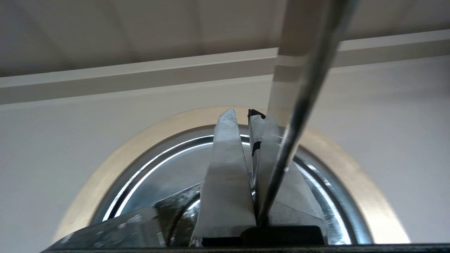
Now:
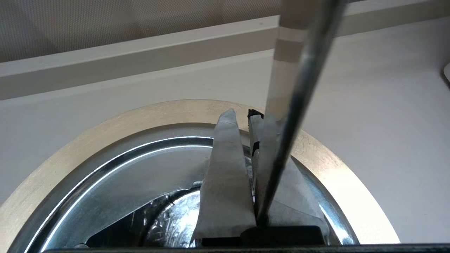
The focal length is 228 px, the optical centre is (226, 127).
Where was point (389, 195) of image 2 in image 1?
[402, 201]
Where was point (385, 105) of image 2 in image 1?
[404, 125]
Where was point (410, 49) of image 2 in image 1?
[433, 78]
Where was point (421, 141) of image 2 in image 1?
[436, 159]
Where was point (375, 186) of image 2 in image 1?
[390, 192]
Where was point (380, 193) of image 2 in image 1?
[394, 198]
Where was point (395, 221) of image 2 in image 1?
[406, 223]
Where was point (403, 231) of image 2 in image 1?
[413, 232]
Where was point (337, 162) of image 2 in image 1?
[358, 168]
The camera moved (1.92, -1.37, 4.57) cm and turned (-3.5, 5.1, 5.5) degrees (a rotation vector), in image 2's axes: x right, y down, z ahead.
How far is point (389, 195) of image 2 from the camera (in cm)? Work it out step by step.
Match in image 1: (402, 201)
Lens distortion: small
Corrected for the turn = (402, 201) rotated by (3.5, -5.1, -5.5) degrees = (374, 167)
Disparity in y = 167 − 195 = -28 px
Pixels from centre = 167 − 127 = 40 px
Depth = (focal length × move down − pixels from centre × move ahead) ÷ disparity = (228 × (-1.37) − 40 × 4.57) ÷ (-28) = (-312.36 − 182.8) ÷ (-28) = -495.16 ÷ (-28) = 17.7 cm
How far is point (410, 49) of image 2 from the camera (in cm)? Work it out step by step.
Match in image 1: (433, 78)
Lens distortion: small
Corrected for the turn = (433, 78) rotated by (3.5, -5.1, -5.5) degrees = (396, 50)
Disparity in x = 396 − 410 = -14 px
Pixels from centre = 396 − 226 = 170 px
Depth = (focal length × move right − pixels from centre × move ahead) ÷ disparity = (228 × 1.92 − 170 × 4.57) ÷ (-14) = (437.76 − 776.9) ÷ (-14) = -339.14 ÷ (-14) = 24.2 cm
